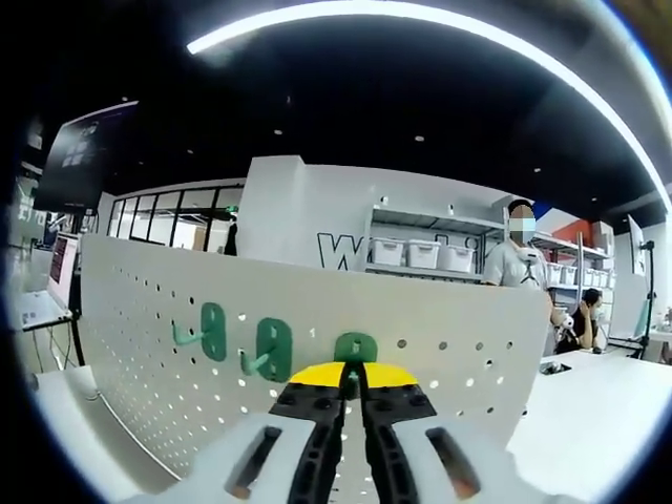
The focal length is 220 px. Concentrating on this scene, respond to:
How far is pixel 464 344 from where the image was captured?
0.377 ft

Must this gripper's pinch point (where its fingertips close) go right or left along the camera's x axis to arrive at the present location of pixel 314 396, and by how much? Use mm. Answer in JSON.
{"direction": "left", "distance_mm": 24}

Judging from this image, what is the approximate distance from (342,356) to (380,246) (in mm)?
1921

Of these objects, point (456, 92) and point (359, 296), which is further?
point (456, 92)

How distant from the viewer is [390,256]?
200.8cm

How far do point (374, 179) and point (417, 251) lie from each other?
125.4 cm

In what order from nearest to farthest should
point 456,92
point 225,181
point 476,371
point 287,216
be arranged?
point 476,371 < point 456,92 < point 287,216 < point 225,181

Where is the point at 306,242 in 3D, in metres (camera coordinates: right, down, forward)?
(-0.529, -0.194, 2.710)

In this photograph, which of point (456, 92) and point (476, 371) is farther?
point (456, 92)

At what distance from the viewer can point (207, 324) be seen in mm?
134

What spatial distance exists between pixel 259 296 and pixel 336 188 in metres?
2.774

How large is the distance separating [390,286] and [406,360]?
4.6 cm

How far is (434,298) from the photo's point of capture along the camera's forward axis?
0.120m

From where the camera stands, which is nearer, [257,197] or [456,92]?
[456,92]

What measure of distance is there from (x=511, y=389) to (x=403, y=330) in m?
0.102

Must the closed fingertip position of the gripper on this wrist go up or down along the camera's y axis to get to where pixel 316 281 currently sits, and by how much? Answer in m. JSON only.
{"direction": "up", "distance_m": 0.041}

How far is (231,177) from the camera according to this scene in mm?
3347

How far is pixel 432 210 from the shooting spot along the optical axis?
2.608 m

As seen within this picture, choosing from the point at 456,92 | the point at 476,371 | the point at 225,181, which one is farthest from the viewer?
the point at 225,181

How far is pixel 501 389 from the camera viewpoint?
107 millimetres

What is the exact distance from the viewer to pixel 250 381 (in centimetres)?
12.7

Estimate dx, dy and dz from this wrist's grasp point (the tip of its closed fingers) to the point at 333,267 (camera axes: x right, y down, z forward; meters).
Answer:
(-0.198, 0.059, 2.540)

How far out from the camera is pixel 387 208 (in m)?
2.095

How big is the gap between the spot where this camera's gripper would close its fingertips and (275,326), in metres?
0.058

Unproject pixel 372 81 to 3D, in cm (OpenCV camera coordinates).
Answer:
(20.6, -156.4, 150.1)

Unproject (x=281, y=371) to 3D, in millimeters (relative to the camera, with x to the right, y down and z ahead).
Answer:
(-43, 73, 125)

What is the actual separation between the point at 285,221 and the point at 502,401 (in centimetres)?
268.5
